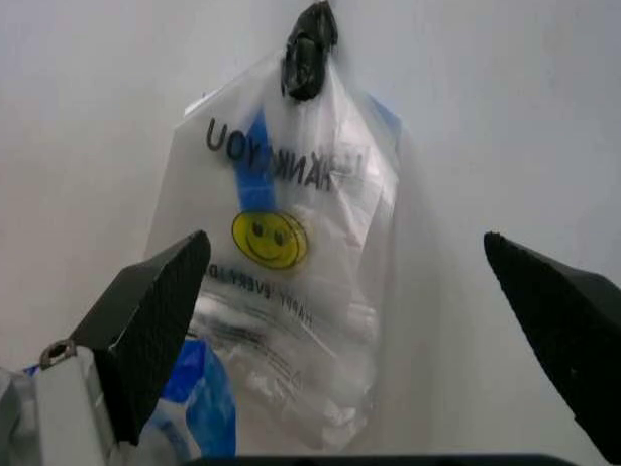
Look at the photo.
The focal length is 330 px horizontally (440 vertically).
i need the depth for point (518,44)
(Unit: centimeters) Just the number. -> 43.1
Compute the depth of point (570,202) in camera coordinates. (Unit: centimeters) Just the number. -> 41.9
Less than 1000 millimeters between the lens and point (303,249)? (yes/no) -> Yes.
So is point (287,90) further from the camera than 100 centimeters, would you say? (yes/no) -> No.
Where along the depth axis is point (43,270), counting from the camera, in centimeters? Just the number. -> 62.2
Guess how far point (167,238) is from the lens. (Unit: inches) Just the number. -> 19.2
